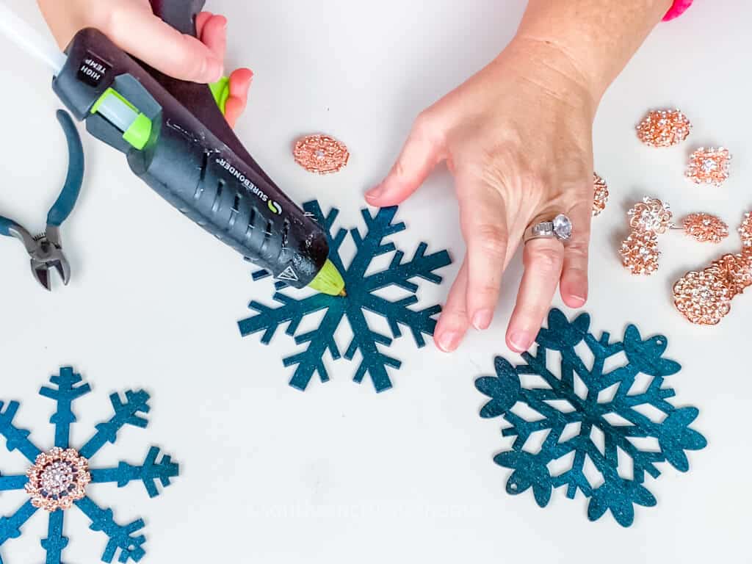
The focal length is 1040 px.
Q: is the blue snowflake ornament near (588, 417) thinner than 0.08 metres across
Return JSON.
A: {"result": false}
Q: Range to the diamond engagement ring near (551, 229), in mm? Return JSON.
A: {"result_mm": 502}
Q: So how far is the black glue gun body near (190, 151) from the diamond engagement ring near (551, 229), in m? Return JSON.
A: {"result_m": 0.176}
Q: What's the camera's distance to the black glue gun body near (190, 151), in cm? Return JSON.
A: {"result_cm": 44.5}
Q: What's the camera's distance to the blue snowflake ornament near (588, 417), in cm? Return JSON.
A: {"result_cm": 48.7}
